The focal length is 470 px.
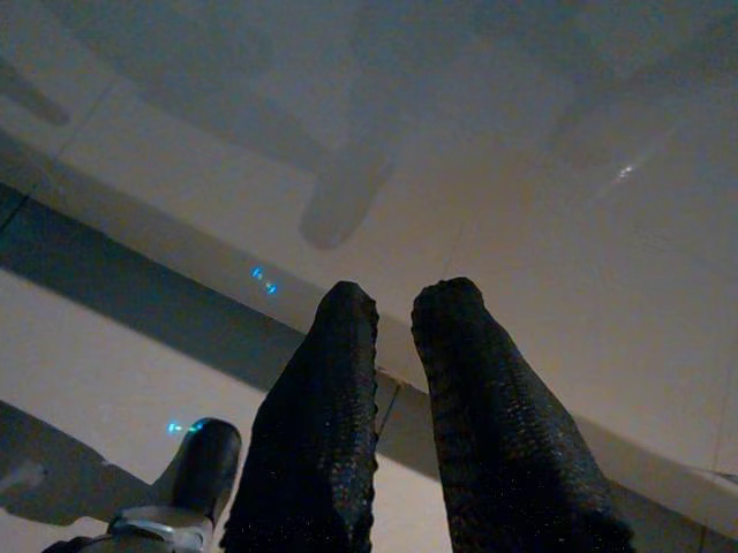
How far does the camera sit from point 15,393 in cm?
55.5

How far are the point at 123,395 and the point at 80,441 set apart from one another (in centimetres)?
6.9

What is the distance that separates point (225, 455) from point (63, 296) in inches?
11.51

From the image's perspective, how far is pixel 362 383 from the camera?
7.0cm

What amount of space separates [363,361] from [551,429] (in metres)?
0.029

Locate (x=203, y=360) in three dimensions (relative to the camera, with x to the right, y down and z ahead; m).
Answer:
(-0.217, 0.123, 0.609)

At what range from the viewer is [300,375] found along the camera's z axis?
6.9 centimetres

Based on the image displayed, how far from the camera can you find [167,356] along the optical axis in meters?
0.601

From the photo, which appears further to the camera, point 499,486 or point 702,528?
point 702,528

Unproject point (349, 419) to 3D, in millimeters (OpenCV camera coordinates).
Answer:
(-2, 21, 62)

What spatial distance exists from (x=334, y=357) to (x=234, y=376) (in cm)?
58.2

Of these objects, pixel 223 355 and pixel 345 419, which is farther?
pixel 223 355

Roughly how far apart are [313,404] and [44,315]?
2.161ft

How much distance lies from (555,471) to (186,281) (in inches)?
24.86

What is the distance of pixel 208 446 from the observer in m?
0.571

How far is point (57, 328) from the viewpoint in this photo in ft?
1.910

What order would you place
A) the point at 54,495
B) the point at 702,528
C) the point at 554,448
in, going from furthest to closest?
the point at 702,528
the point at 54,495
the point at 554,448

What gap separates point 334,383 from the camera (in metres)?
0.067

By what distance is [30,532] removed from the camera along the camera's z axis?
52.8 centimetres

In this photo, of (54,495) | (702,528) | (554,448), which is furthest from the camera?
(702,528)

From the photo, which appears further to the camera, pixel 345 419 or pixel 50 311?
pixel 50 311

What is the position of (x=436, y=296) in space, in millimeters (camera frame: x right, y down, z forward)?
(14, 6, 93)

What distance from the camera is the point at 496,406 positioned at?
0.064m
